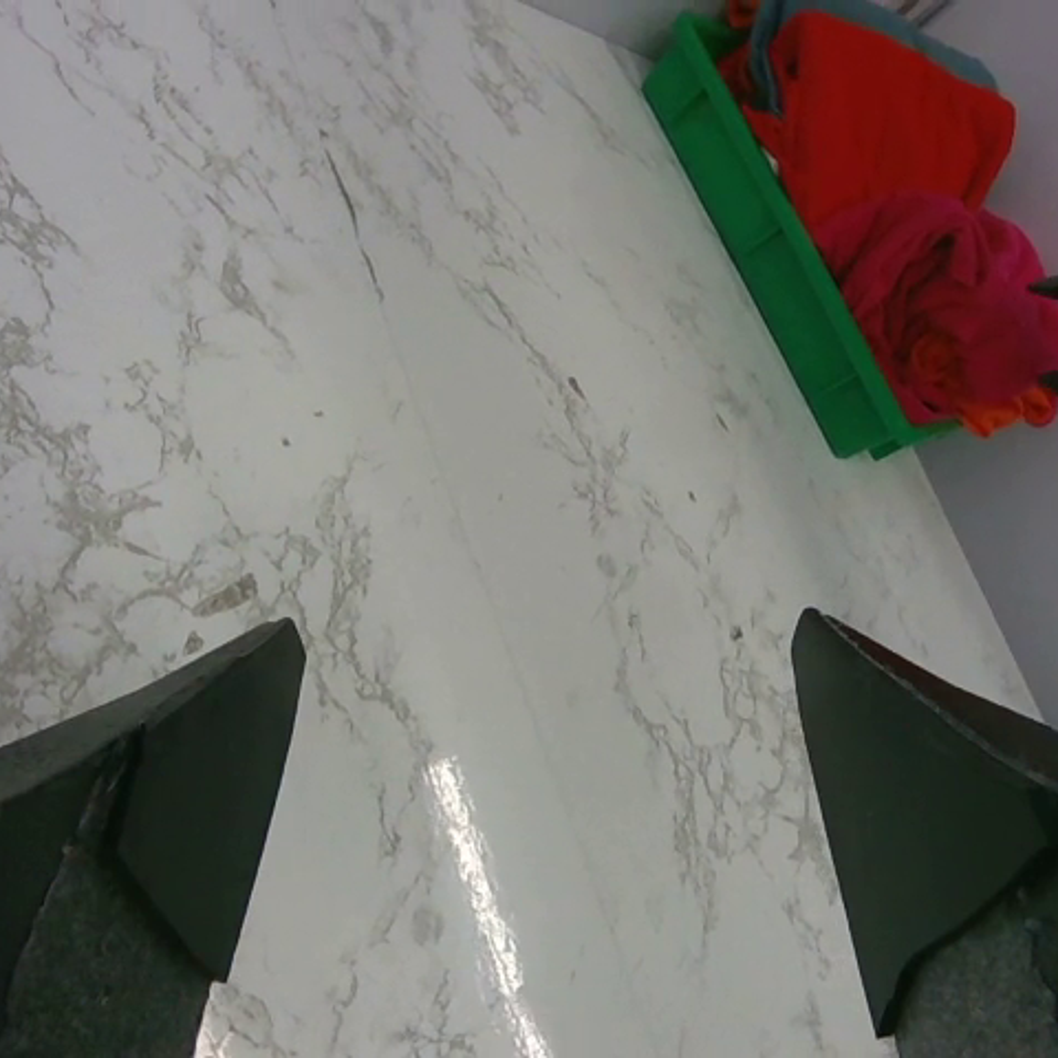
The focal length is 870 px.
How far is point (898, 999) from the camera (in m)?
0.106
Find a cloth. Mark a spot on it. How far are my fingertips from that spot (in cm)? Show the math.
Where the fingertips would meet: pixel (543, 640), depth ~ 14.9 cm
Cloth: pixel (933, 274), depth ~ 59.6 cm
Ahead = object depth - fingertip depth = 59.6 - 14.9 = 44.7 cm
Right of the fingertips ~ 26.6 cm
Down from the fingertips ~ -19.7 cm
Straight-line distance = sqrt(ahead**2 + right**2 + down**2) = sqrt(44.7**2 + 26.6**2 + (-19.7)**2) = 55.6 cm
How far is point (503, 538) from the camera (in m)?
0.396
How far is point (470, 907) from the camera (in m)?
0.313
